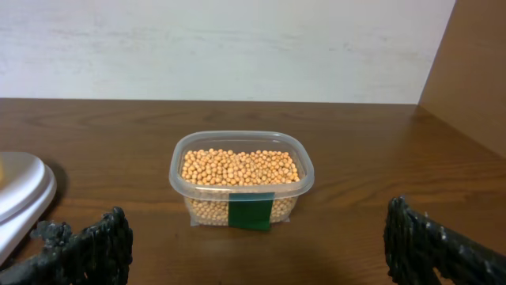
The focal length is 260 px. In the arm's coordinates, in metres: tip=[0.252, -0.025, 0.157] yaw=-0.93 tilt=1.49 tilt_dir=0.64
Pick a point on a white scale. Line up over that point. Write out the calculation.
White scale: at (28, 181)
Going straight down, the gripper lands: below the picture
Error right in the picture ≈ -0.247 m
Error up in the picture ≈ 0.163 m
Picture right, in the arm's axes = (cos(yaw), sin(yaw)) = (cos(-0.93), sin(-0.93)) = (0.598, -0.802)
Picture up, in the arm's axes = (-sin(yaw), cos(yaw)) = (0.802, 0.598)
Move = error right × picture right + error up × picture up = -0.247 × (0.598, -0.802) + 0.163 × (0.802, 0.598) = (-0.017, 0.296) m
Target = tip + move = (0.252, -0.025) + (-0.017, 0.296) = (0.235, 0.271) m
Length of the move = √((-0.017)² + 0.296²) = 0.296 m
Lined up already (within 0.02 m)? 0.296 ≥ 0.02, so no
